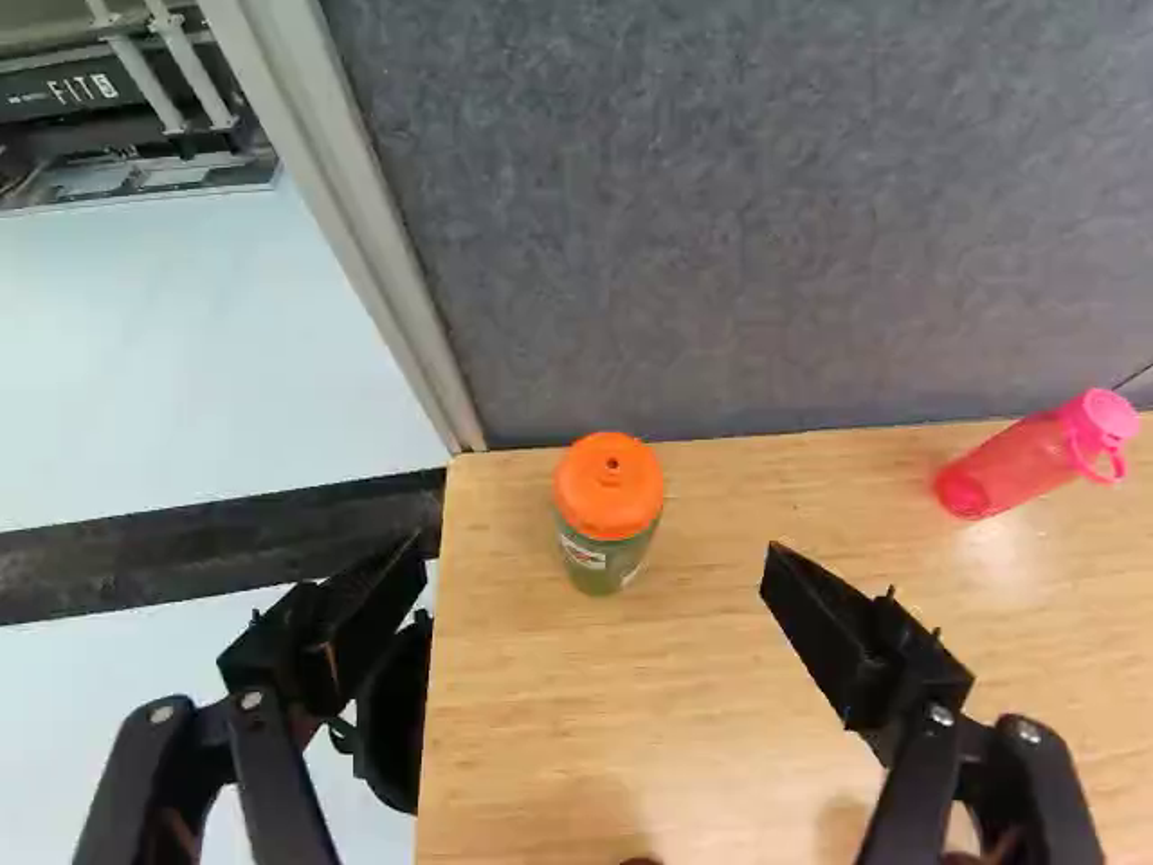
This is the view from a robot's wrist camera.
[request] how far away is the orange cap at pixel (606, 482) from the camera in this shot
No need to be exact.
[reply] About 25 centimeters from the camera.
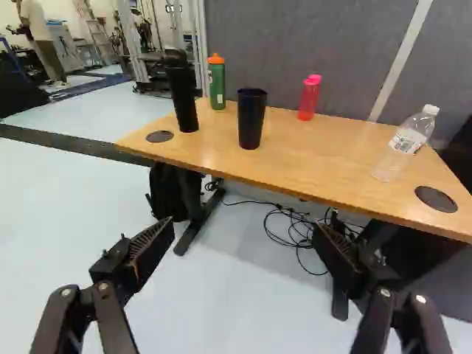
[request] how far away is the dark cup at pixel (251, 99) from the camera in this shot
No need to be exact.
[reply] About 47 centimeters from the camera.
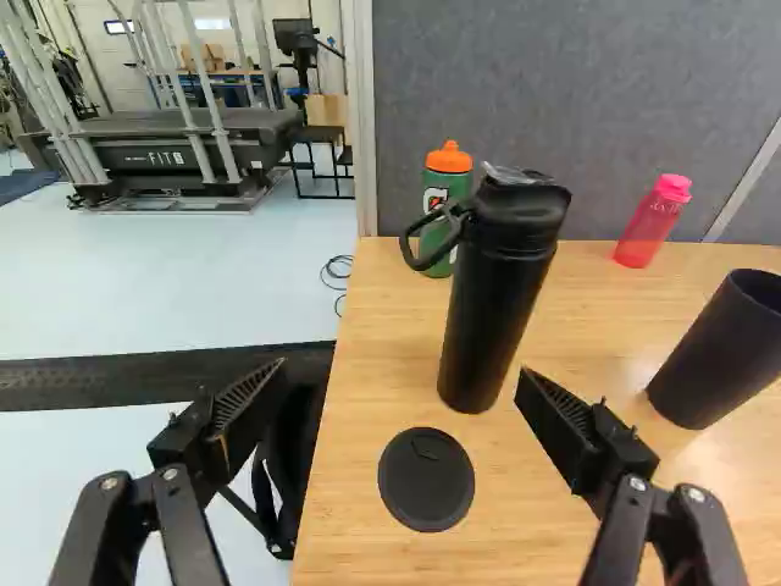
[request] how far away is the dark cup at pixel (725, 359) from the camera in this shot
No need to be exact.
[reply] About 26 centimeters from the camera.
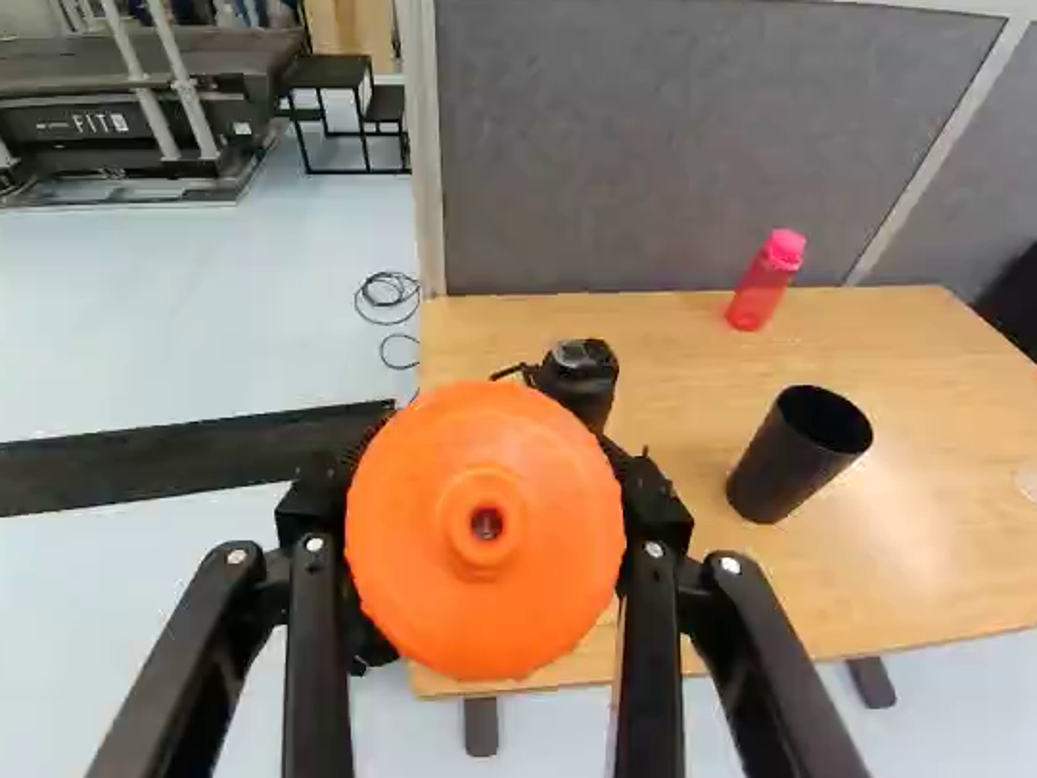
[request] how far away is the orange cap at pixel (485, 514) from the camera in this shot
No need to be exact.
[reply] About 10 centimeters from the camera.
